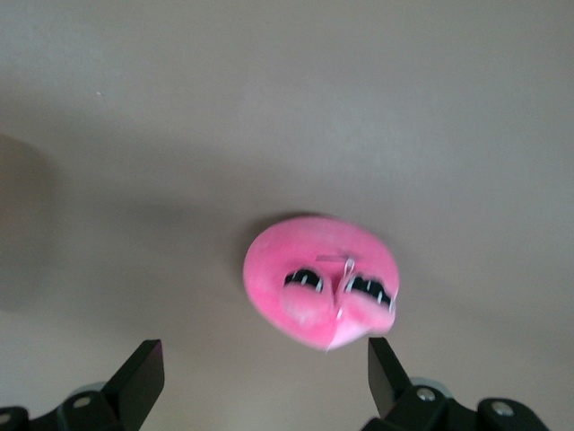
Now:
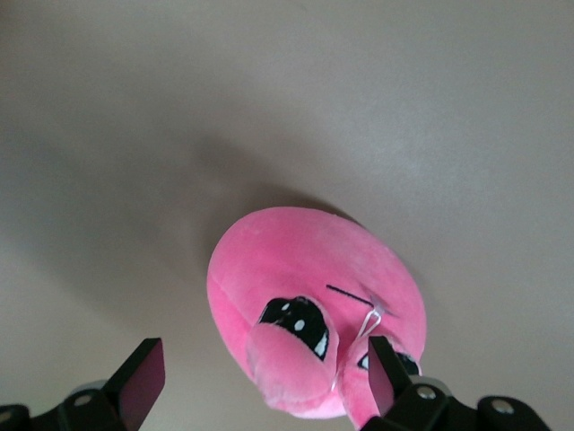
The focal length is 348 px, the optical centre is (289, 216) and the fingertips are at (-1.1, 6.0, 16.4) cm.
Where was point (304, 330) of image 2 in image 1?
[307, 281]
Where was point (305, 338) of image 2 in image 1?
[309, 284]
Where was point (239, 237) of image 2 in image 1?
[256, 252]
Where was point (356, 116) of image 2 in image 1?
[301, 150]
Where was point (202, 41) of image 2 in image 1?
[185, 142]
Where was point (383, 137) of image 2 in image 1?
[323, 156]
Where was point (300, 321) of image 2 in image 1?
[304, 277]
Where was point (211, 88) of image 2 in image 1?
[201, 168]
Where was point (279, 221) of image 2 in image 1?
[276, 233]
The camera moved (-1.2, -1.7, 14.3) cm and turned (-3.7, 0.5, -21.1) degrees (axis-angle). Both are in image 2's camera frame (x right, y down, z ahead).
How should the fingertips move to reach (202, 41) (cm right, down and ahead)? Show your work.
Match in image 1: (185, 142)
Lens distortion: small
Corrected for the turn = (185, 142) rotated by (3.7, -0.5, 21.1) degrees = (218, 84)
Parallax in y = 84 - 41 = 43 px
Pixels from centre = 84 - 216 = -132 px
Depth = (focal length · move down - pixels from centre · move ahead) / parallax = (348 · (-1.7) - (-132) · 14.3) / 43 = (-591.6 - (-1887.6)) / 43 = 1296 / 43 = 30.1 cm
Right of the camera = (x - centre x) · depth / focal length = (202 - 289) · 30.1 / 348 = -7.5 cm
Down from the camera = (y - centre y) · depth / focal length = (41 - 216) · 30.1 / 348 = -15.1 cm
From the fingertips = (right, down, depth) - fingertips = (-7.5, -15.1, 30.1) - (-1.1, 6.0, 16.4) = (-6.4, -21.1, 13.7) cm
Between the fingers? no
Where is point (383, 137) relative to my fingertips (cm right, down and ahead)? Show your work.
Match in image 1: (323, 156)
Lens distortion: small
Corrected for the turn = (323, 156) rotated by (3.7, -0.5, 21.1) degrees = (344, 149)
Parallax in x = 344 - 383 = -39 px
Pixels from centre = 344 - 289 = 55 px
Depth = (focal length · move right - pixels from centre · move ahead) / parallax = (348 · (-1.2) - 55 · 14.3) / (-39) = (-417.6 - 786.5) / (-39) = -1204.1 / (-39) = 30.9 cm
Right of the camera = (x - centre x) · depth / focal length = (383 - 289) · 30.9 / 348 = 8.3 cm
Down from the camera = (y - centre y) · depth / focal length = (137 - 216) · 30.9 / 348 = -7.0 cm
From the fingertips = (right, down, depth) - fingertips = (8.3, -7.0, 30.9) - (-1.1, 6.0, 16.4) = (9.4, -13.0, 14.5) cm
Between the fingers? no
